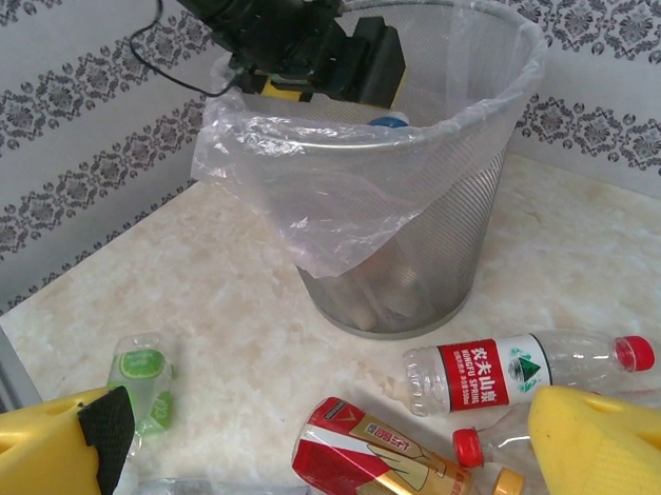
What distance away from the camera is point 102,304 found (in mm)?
578

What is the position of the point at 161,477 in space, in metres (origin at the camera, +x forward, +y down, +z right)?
(0.407, 0.230, -0.168)

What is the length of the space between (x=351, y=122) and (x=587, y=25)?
0.978 feet

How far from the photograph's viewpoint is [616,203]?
21.80 inches

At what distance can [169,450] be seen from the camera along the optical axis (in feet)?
1.388

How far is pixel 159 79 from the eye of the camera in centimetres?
68.5

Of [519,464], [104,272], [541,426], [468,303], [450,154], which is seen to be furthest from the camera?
[104,272]

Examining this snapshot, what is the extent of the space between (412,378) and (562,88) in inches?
17.23

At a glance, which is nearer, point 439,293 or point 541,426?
point 541,426

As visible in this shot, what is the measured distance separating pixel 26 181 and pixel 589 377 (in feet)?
2.503

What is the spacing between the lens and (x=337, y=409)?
0.362 metres

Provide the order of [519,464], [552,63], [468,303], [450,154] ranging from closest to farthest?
[450,154], [519,464], [468,303], [552,63]

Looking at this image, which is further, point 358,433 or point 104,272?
point 104,272

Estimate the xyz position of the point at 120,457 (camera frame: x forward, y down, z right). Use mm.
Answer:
(89, 46, -46)

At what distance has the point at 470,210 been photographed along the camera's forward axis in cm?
35.1

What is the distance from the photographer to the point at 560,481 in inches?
3.27

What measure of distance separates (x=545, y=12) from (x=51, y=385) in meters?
0.760

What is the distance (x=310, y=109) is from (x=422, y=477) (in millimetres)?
375

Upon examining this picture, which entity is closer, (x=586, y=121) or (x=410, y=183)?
(x=410, y=183)

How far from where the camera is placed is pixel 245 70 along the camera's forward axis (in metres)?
0.319

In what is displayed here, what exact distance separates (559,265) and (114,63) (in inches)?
27.14

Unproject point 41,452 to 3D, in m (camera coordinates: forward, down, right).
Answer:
(0.065, 0.033, -0.046)

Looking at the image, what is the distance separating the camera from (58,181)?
0.637 m
